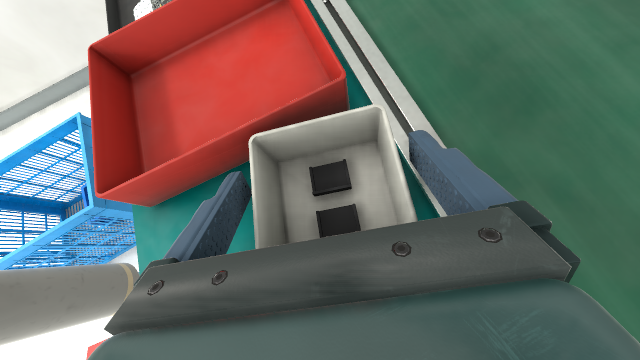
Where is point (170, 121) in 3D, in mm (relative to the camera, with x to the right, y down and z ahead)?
(-152, -60, 231)

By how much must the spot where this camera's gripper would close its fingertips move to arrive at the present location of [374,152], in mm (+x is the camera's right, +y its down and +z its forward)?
(41, -12, 28)

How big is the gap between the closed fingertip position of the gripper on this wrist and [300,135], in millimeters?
27

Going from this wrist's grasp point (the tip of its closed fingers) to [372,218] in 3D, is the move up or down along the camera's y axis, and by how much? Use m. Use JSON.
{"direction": "down", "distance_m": 0.038}

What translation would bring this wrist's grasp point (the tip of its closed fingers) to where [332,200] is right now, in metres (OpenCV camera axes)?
(0.007, 0.026, 0.024)

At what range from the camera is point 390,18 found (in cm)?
22.3

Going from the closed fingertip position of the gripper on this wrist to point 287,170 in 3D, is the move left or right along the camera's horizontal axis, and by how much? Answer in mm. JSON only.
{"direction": "left", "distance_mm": 30}

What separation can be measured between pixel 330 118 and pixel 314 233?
3.33 inches

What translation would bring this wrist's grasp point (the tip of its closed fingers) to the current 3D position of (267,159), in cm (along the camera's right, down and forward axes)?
(-4.2, -0.6, 1.8)

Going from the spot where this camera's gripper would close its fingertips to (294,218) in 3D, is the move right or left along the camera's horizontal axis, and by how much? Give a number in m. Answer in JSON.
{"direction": "left", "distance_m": 0.023}

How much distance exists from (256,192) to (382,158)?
0.095 metres

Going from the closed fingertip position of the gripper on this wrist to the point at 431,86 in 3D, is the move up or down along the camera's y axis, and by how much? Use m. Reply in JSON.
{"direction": "up", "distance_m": 0.070}

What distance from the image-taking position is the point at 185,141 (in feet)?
0.723

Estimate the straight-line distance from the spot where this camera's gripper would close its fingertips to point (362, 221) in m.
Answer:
0.052

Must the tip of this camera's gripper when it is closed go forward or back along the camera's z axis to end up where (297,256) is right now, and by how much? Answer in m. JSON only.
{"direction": "back", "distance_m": 0.089}

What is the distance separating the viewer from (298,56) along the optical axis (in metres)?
0.223

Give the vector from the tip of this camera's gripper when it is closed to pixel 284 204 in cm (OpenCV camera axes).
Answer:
(-3.1, 2.9, 3.0)

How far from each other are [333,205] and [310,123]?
0.065 metres

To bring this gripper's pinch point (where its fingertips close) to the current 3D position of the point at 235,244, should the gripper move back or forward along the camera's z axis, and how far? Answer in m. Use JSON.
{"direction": "forward", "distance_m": 0.032}

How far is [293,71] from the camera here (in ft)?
0.718
